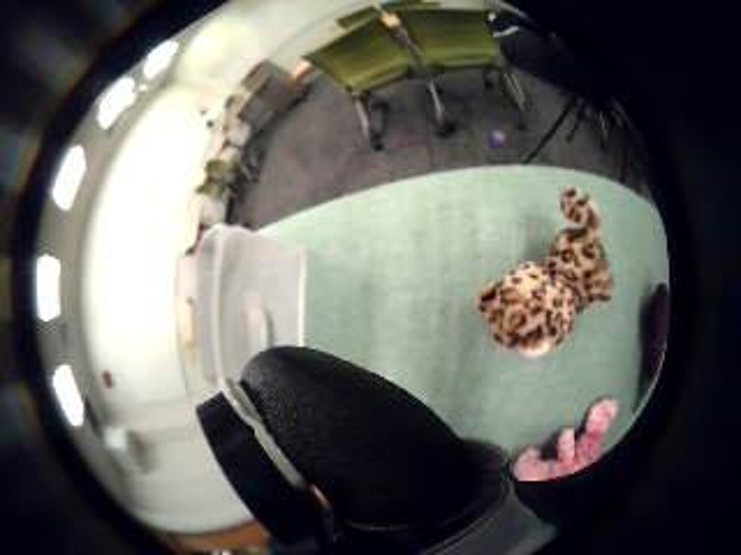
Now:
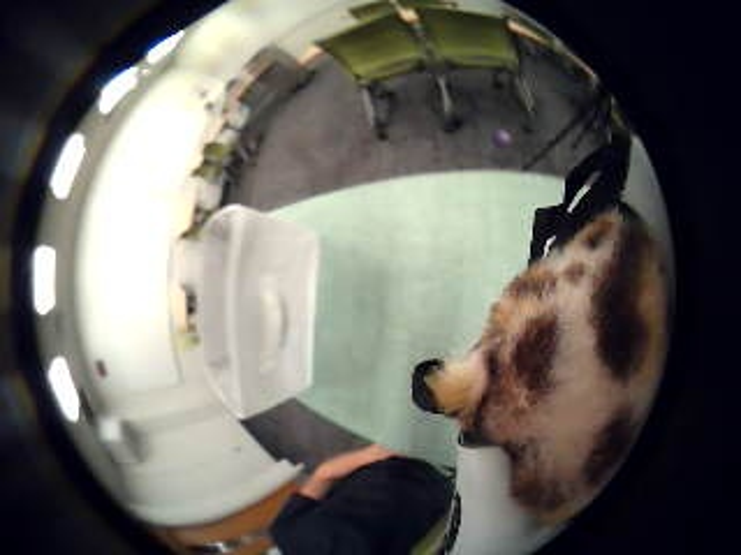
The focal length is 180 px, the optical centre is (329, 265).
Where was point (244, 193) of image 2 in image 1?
[247, 209]
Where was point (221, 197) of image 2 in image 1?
[225, 214]
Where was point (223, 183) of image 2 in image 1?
[227, 201]
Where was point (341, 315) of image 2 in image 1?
[329, 331]
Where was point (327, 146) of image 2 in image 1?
[325, 160]
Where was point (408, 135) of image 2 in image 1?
[404, 143]
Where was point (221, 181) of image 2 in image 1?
[224, 198]
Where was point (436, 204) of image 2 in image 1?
[419, 211]
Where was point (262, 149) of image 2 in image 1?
[264, 166]
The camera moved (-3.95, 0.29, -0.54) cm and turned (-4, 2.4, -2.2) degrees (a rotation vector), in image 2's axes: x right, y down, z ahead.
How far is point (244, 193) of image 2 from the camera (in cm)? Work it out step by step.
Same point in image 1: (247, 209)
Lens distortion: too large to triangulate
Depth ≈ 207.8 cm
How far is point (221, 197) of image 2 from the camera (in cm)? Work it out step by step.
Same point in image 1: (225, 214)
Lens distortion: too large to triangulate
Depth ≈ 242.0 cm
